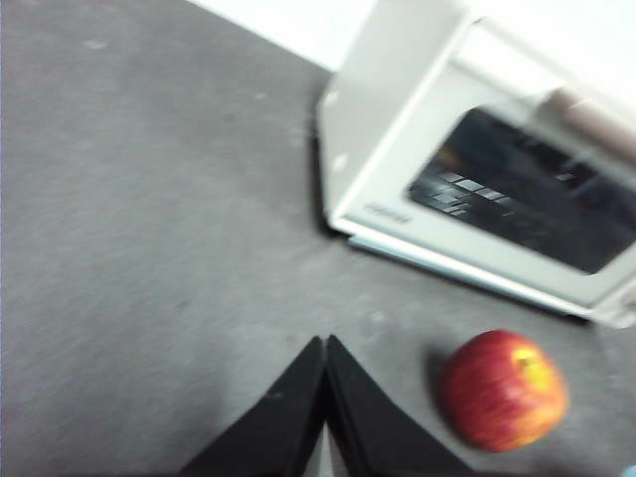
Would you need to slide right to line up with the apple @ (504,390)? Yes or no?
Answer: Yes.
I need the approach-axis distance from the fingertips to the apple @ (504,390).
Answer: It's 0.129 m.
